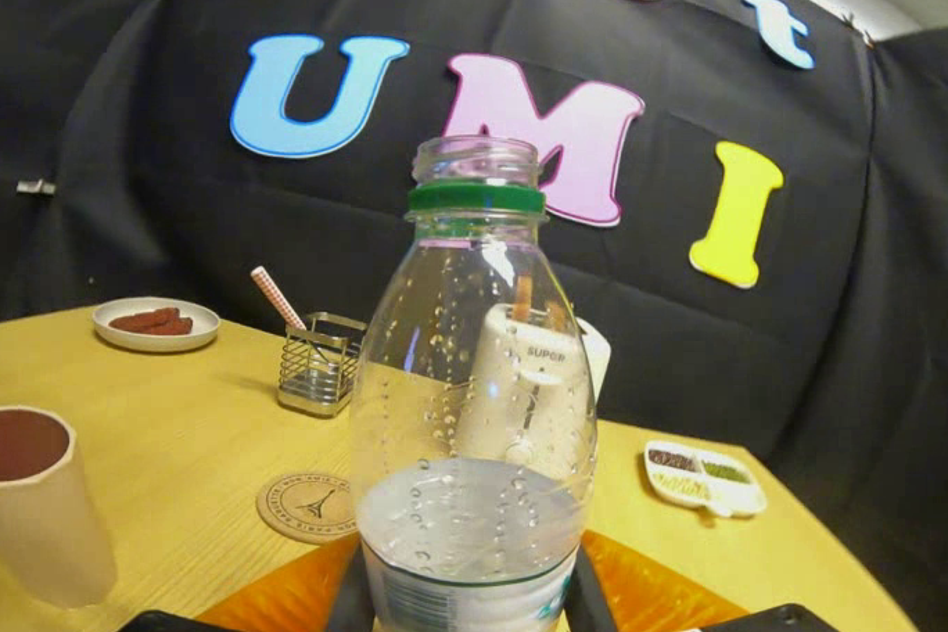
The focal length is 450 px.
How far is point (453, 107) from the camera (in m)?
0.664
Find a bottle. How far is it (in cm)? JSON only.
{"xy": [477, 404], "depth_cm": 9.0}
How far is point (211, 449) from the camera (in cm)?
33.0
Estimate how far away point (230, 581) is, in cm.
19.4
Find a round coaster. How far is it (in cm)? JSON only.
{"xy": [304, 501], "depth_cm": 29.1}
